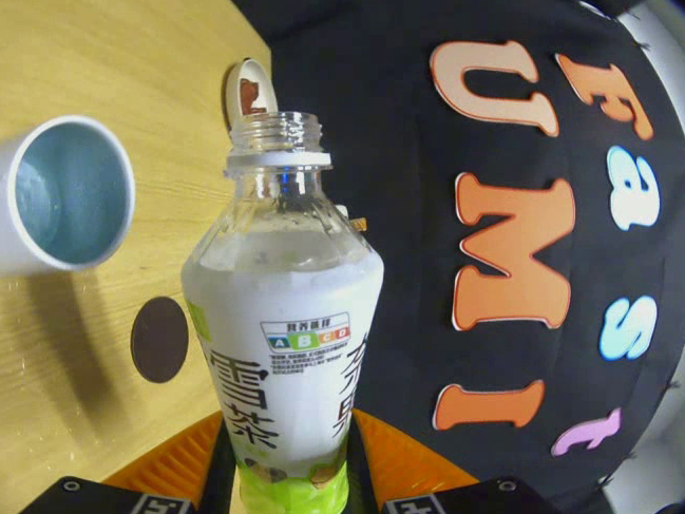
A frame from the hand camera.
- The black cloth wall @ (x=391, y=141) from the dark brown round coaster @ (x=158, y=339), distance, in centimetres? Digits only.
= 63.4
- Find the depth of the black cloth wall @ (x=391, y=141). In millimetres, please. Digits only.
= 721
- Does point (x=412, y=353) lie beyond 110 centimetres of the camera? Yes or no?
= No
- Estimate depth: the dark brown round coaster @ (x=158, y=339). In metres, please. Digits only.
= 0.335
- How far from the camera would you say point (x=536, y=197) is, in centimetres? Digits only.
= 68.2
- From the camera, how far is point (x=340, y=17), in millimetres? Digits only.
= 735
